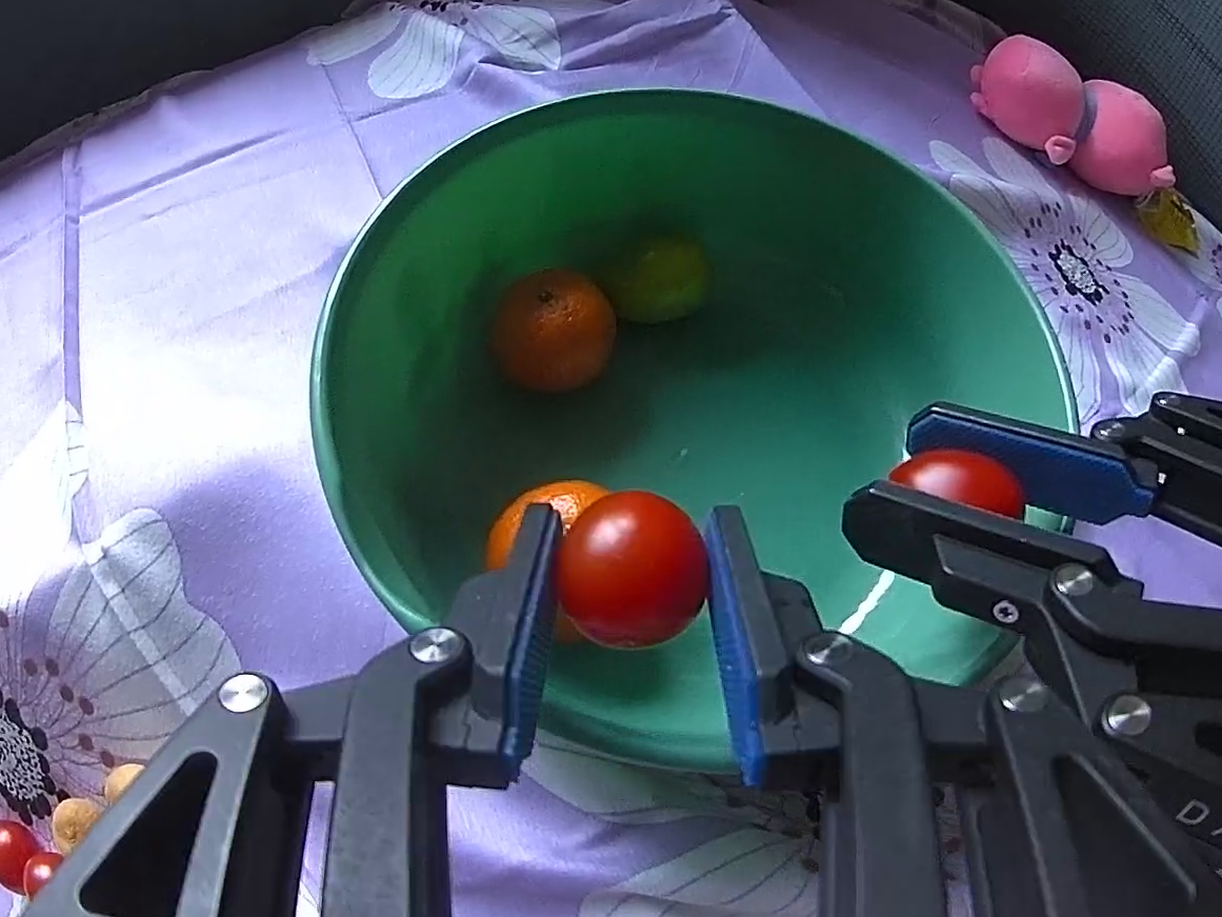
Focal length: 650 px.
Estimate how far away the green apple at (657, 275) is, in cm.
23.2
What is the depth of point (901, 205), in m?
0.206
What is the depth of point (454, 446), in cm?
19.9
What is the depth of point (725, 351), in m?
0.240
